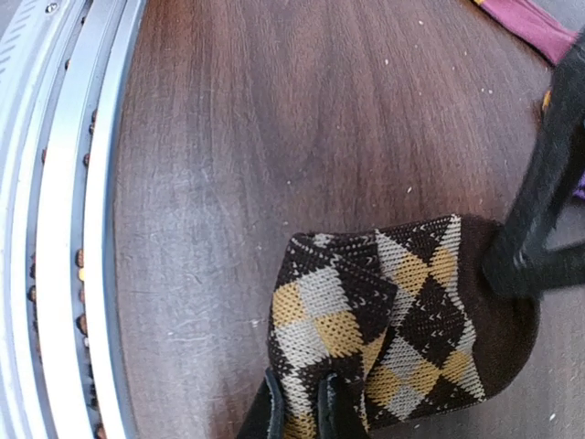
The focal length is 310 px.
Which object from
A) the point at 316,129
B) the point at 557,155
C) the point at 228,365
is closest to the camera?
the point at 557,155

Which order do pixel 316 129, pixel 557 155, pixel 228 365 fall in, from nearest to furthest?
1. pixel 557 155
2. pixel 228 365
3. pixel 316 129

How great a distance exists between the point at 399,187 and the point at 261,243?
0.061 metres

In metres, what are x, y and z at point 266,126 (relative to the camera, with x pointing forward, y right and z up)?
(0.128, -0.013, 0.039)

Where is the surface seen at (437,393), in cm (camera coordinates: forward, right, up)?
(9.7, 5.4, -6.8)

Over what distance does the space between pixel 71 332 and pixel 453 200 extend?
0.580 feet

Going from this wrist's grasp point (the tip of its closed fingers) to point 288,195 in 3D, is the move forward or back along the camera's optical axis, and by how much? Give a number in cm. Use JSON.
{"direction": "forward", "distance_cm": 2.9}

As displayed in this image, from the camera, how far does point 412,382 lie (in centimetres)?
9.9

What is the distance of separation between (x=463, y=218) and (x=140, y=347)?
5.37 inches

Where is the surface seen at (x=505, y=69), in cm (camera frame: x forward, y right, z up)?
(14.9, 13.1, 9.3)

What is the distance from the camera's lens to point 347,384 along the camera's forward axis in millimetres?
79

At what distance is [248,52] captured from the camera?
13.7 cm

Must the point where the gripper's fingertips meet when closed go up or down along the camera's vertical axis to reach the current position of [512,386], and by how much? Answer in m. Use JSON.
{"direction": "down", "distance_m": 0.025}

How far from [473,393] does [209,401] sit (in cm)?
10.4

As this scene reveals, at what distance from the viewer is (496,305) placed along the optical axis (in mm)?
102

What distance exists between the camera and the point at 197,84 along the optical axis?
0.132 metres

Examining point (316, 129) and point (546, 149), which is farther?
point (316, 129)

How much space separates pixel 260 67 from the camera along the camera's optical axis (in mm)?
135

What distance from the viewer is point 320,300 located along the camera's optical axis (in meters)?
0.084

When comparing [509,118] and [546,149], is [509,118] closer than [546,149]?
No

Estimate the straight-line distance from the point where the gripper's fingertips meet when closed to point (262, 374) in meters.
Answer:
0.020

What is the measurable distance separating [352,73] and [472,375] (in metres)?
0.144

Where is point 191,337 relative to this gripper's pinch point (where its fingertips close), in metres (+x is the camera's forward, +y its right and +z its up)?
(0.015, -0.042, 0.009)

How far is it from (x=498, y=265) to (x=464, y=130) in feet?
0.244

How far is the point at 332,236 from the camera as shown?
9.3 centimetres

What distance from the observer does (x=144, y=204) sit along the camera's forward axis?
0.385 ft

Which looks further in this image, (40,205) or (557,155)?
(40,205)
